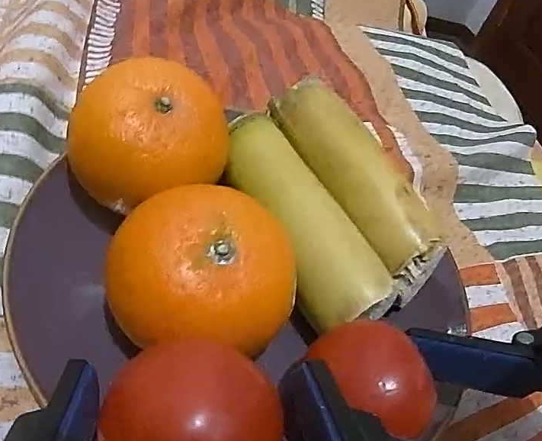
Prompt: The point at (439, 347) is how far from the camera?
Options: 6 cm | 4 cm | 10 cm | 15 cm
Response: 15 cm

Prompt: The point at (538, 313) is how far from the camera?
Options: 35 cm | 25 cm
Response: 25 cm

Prompt: The point at (363, 13) is how far from the camera?
Options: 31 cm | 47 cm
Response: 47 cm

Prompt: The point at (503, 150) is how far from the camera?
Options: 68 cm | 150 cm | 31 cm
Response: 31 cm

Prompt: The point at (367, 149) is how far from the camera?
Options: 32 cm | 20 cm | 76 cm | 49 cm
Response: 20 cm

Prompt: The point at (395, 27) is how far from the camera?
Options: 30 cm | 50 cm
Response: 50 cm

Prompt: how far the point at (367, 149) from the point at (503, 150)
Options: 17 cm | 7 cm | 11 cm
Response: 17 cm

Prompt: Camera distance of the point at (212, 344)?
Options: 7 cm | 12 cm
Response: 12 cm

